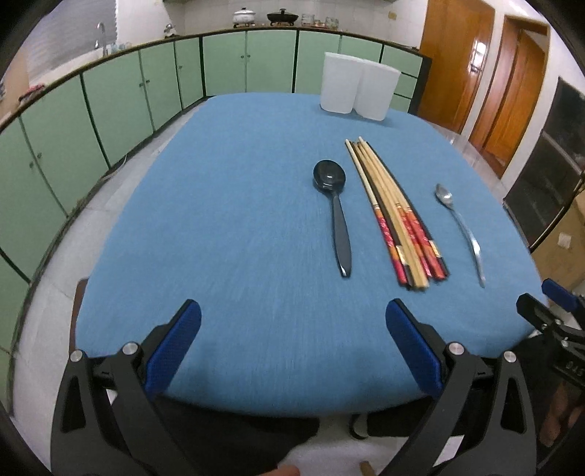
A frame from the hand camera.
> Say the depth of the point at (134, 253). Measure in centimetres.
17.0 centimetres
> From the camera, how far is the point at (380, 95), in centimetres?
35.9 centimetres
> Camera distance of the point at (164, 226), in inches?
7.5 inches
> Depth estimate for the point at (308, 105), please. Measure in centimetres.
41.6 centimetres
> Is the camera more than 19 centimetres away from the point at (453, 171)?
yes
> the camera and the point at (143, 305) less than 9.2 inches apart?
yes
